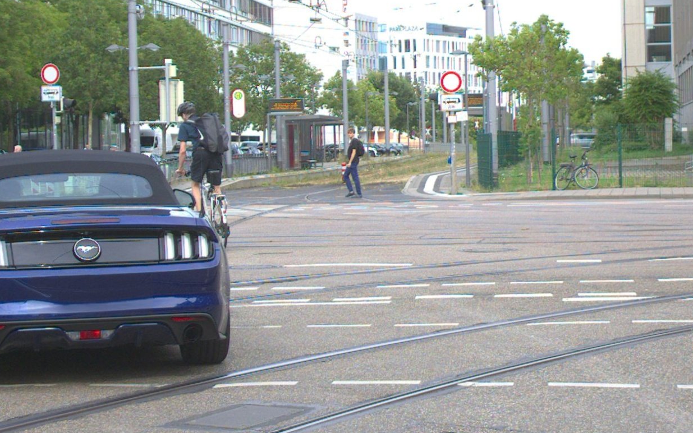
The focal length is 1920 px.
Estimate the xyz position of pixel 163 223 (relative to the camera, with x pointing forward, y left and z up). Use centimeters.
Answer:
(1094, 104, -4)

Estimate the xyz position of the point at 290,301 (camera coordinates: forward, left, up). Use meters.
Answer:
(16.55, 0.48, -0.72)

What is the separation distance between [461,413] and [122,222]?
234cm

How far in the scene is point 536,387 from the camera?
1077cm

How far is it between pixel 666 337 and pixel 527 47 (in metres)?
44.2

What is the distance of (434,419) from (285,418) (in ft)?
2.49

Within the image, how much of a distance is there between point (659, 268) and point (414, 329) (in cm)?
588

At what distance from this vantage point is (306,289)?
58.7 ft

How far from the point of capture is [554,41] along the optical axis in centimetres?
5567

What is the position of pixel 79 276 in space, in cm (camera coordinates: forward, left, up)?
(1072, 148, -33)

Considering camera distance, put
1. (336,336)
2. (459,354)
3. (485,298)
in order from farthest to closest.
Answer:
(485,298)
(336,336)
(459,354)

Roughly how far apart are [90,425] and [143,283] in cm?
136

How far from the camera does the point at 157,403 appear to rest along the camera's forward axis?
1040cm

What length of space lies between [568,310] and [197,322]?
17.4ft

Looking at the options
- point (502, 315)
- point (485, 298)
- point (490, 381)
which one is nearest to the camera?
point (490, 381)

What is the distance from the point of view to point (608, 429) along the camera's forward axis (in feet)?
31.0

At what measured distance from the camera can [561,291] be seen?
658 inches

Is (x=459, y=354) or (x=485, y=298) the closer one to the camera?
(x=459, y=354)

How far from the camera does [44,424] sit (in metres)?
9.95

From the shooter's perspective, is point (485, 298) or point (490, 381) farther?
point (485, 298)

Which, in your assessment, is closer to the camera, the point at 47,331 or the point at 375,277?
the point at 47,331

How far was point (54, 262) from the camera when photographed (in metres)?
10.7

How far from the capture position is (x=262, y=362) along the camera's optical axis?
39.6ft
